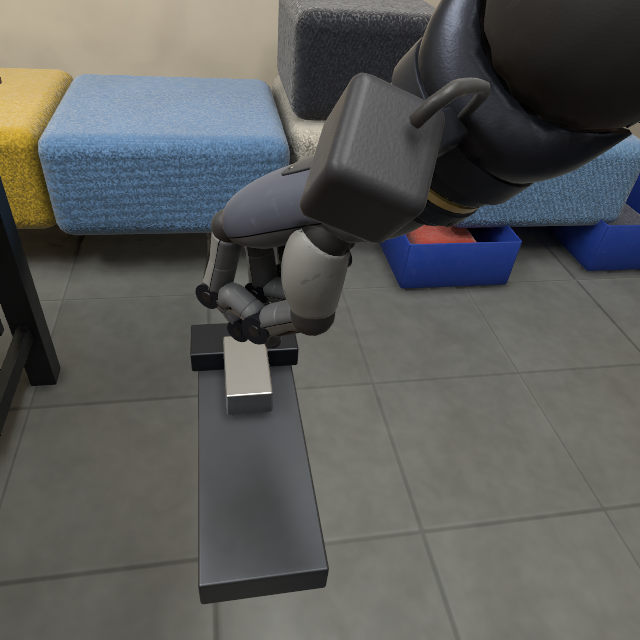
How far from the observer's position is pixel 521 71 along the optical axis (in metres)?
0.158

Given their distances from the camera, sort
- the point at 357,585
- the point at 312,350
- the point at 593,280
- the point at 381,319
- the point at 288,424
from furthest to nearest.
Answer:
the point at 593,280
the point at 381,319
the point at 312,350
the point at 357,585
the point at 288,424

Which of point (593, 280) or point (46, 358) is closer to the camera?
point (46, 358)

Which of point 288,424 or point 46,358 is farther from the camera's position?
point 46,358

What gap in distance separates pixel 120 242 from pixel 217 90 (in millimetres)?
716

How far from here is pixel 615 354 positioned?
1916mm

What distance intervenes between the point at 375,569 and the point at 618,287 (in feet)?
5.396

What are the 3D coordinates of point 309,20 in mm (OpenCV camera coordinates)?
(-33, -948, 1726)

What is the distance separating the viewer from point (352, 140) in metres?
0.105

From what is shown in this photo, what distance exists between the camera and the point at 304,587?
0.347 meters

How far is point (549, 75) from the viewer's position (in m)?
0.151

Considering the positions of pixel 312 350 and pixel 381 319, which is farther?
pixel 381 319

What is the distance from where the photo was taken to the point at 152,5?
2335mm

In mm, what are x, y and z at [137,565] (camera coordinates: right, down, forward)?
(-408, 549, 1220)

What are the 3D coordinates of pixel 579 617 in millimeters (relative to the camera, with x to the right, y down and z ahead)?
(574, 658, 1207)

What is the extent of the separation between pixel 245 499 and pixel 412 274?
176.6 cm

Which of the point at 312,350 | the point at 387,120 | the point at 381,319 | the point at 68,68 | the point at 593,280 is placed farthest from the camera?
the point at 68,68

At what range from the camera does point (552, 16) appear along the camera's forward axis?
0.463ft

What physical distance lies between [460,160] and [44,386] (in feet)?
5.504

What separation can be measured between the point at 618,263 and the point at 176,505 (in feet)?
6.576

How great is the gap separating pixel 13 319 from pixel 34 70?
48.60 inches

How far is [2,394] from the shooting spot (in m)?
1.273

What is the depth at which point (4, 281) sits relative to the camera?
136.3cm
